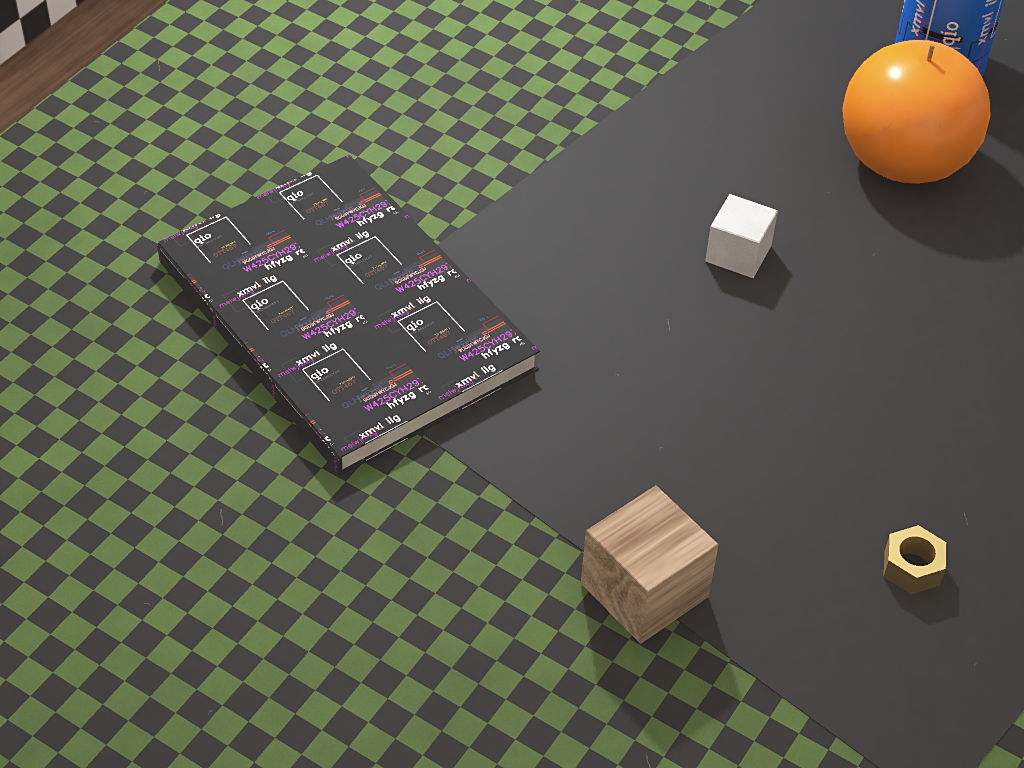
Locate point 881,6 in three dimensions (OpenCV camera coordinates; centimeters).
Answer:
(22.0, -22.5, 115.1)

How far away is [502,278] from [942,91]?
0.248 meters

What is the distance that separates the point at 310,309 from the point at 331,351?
30 mm

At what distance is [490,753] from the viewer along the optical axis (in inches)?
32.14

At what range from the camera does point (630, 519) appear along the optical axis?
0.847 m

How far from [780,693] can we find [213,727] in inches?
9.63

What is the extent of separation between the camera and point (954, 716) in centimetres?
83.4

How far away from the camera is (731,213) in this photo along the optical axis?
39.13 inches

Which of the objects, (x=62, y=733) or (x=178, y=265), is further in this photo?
(x=178, y=265)

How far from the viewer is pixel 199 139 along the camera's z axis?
105.9 centimetres

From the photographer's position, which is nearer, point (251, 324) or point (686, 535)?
point (686, 535)

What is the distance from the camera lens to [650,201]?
1036mm

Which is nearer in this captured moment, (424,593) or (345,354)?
(424,593)

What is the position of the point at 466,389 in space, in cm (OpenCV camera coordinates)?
(-2.2, 0.3, 92.8)

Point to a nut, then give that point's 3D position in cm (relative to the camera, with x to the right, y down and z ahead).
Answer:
(919, 547), at (18.7, 7.5, 88.5)

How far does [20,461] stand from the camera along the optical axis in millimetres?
910

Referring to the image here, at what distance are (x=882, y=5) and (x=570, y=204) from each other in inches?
10.18

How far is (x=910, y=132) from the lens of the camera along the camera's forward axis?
1.002m
